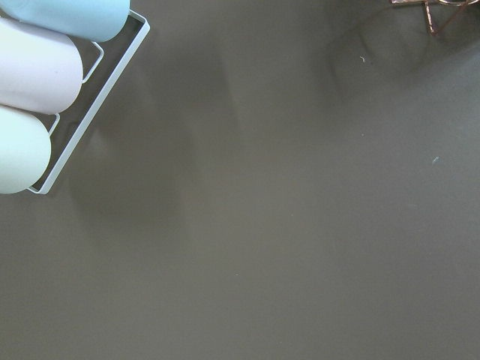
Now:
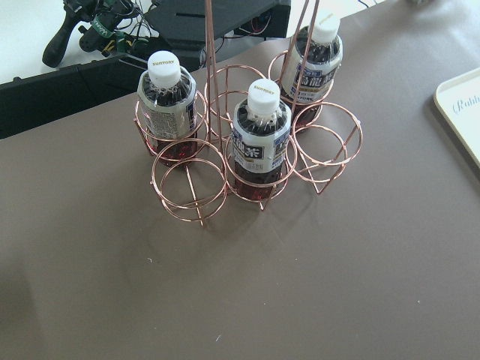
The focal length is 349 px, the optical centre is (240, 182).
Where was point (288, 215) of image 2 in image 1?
out of view
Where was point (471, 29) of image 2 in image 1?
out of view
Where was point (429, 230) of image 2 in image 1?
out of view
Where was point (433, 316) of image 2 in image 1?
out of view
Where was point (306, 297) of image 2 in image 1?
out of view
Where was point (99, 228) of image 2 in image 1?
[304, 13]
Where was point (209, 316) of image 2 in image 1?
[427, 135]
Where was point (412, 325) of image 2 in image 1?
out of view
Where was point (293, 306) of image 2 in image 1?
out of view
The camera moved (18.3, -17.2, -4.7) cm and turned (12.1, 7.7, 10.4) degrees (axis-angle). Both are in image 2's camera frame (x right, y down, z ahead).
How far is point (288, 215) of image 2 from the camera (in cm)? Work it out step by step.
Same point in image 1: out of view, so can't triangulate
Depth by eye: about 49.8 cm
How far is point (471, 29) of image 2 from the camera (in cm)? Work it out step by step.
Same point in image 1: out of view, so can't triangulate
Depth by eye: about 61.9 cm
